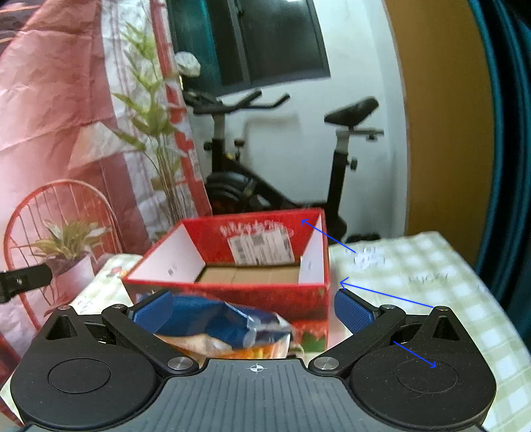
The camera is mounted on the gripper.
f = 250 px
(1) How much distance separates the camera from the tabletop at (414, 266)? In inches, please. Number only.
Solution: 17.0
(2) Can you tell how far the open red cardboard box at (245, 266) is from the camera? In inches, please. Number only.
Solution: 21.3
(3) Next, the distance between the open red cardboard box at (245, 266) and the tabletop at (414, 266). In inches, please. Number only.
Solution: 14.5
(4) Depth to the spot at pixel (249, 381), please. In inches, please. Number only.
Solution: 2.0
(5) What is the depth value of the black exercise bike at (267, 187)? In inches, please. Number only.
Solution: 45.7
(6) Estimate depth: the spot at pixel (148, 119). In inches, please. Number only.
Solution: 32.2
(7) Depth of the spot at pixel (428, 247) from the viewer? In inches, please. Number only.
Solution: 18.7
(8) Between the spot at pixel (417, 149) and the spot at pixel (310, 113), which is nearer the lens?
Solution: spot at pixel (417, 149)
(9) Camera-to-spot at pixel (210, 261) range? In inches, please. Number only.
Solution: 22.1
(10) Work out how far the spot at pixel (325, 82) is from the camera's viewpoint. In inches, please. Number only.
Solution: 42.0
